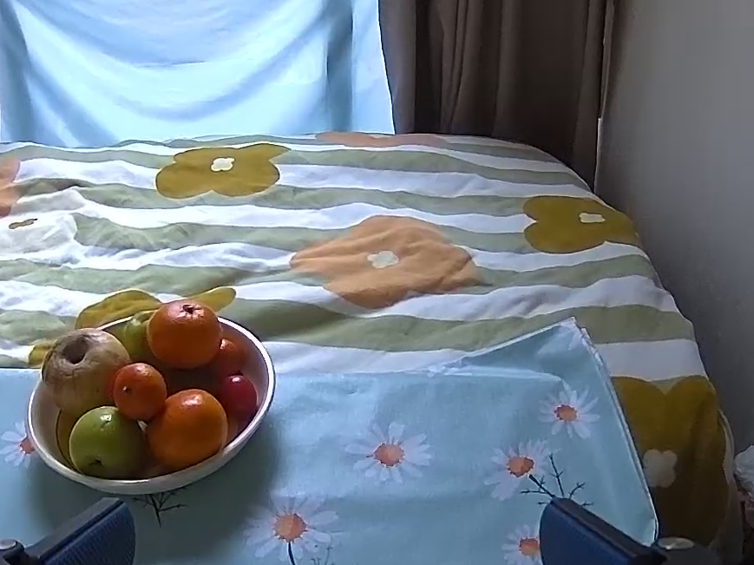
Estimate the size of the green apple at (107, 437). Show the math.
True size ≈ 5.1 cm
Edges: (104, 478), (110, 406)
Size in pixels = √((110 - 104)² + (478 - 406)²) = 72 px
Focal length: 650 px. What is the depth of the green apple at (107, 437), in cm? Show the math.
Distance from the camera = focal length × true size / size in pixels = 650 × 5.1 / 72 = 46.0 cm
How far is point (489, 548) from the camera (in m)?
0.410
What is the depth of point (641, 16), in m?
1.161
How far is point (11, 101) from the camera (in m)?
1.648
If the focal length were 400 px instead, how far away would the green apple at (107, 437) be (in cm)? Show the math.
Distance from the camera = focal length × true size / size in pixels = 400 × 5.1 / 72 = 28.3 cm
